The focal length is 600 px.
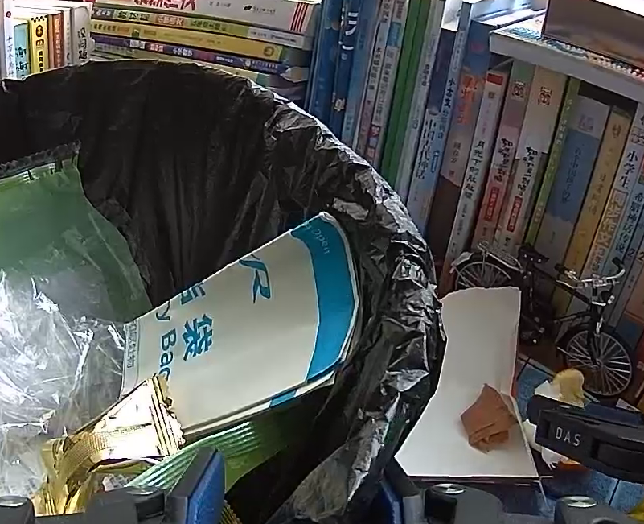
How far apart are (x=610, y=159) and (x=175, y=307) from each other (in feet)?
1.137

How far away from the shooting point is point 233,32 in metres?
0.486

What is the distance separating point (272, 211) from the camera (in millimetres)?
222

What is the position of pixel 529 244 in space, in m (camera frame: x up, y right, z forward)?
(0.016, 0.162, 0.450)

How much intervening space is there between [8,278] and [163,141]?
0.322ft

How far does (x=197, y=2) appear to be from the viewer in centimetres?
49.8

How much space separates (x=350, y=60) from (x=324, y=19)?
0.038 meters

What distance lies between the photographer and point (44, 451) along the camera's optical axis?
20.8 cm

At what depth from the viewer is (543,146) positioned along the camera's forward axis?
42.8cm

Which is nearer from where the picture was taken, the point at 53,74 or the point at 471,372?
the point at 53,74

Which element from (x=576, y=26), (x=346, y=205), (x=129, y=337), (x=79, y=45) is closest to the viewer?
(x=346, y=205)

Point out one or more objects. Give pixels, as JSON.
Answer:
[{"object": "gold wrapper", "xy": [116, 447]}, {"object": "white-and-blue paper bag", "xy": [253, 335]}]

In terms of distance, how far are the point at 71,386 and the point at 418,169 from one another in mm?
349

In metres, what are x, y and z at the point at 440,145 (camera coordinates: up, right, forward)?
(0.095, 0.095, 0.473)

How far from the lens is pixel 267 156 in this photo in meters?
0.225

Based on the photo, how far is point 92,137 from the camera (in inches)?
10.56

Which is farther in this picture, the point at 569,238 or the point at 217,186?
the point at 569,238

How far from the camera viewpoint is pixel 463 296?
458mm
